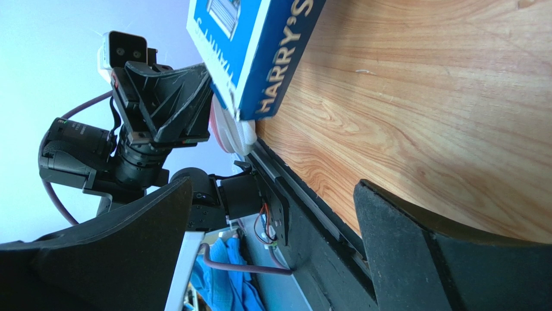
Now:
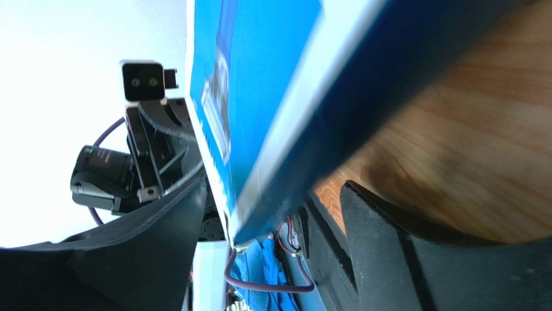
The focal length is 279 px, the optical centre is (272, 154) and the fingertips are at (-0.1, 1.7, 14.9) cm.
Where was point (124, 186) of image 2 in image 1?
[102, 158]
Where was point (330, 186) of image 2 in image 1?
[323, 169]
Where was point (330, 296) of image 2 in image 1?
[311, 276]
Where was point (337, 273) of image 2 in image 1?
[321, 251]
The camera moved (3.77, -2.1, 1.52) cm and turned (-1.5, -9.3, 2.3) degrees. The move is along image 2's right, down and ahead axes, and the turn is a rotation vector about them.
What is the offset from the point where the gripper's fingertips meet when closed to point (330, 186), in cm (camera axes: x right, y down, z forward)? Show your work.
Match in image 1: (323, 169)
Lens distortion: small
Corrected for the turn = (323, 169) rotated by (1.5, 9.3, -2.3) degrees = (372, 159)
Shift in x = 372 − 330 = 42 px
Pixels from centre = 372 − 272 = 100 px
Depth = (focal length × move right − pixels from centre × move ahead) / shift = (279 × 3.77 − 100 × 1.52) / 42 = (1051.83 − 152) / 42 = 899.83 / 42 = 21.4 cm
Right of the camera = (x − centre x) × depth / focal length = (330 − 272) × 21.4 / 279 = 4.4 cm
Down from the camera = (y − centre y) × depth / focal length = (186 − 154) × 21.4 / 279 = 2.5 cm
Offset = (right, down, depth) − fingertips = (4.4, 2.5, 21.4) − (-0.1, 1.7, 14.9) = (4.5, 0.8, 6.5) cm
Would closing now pinch that exact spot? no
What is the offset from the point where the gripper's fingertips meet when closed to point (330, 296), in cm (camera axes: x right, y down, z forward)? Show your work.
Match in image 1: (311, 276)
Lens distortion: small
Corrected for the turn = (311, 276) rotated by (1.5, 9.3, -2.3) degrees = (363, 269)
Shift in x = 363 − 330 = 33 px
Pixels from centre = 363 − 272 = 91 px
Depth = (focal length × move right − pixels from centre × move ahead) / shift = (279 × 3.77 − 91 × 1.52) / 33 = (1051.83 − 138.32) / 33 = 913.51 / 33 = 27.7 cm
Right of the camera = (x − centre x) × depth / focal length = (330 − 272) × 27.7 / 279 = 5.8 cm
Down from the camera = (y − centre y) × depth / focal length = (296 − 154) × 27.7 / 279 = 14.1 cm
Offset = (right, down, depth) − fingertips = (5.8, 14.1, 27.7) − (-0.1, 1.7, 14.9) = (5.9, 12.4, 12.8) cm
Would closing now pinch that exact spot? no
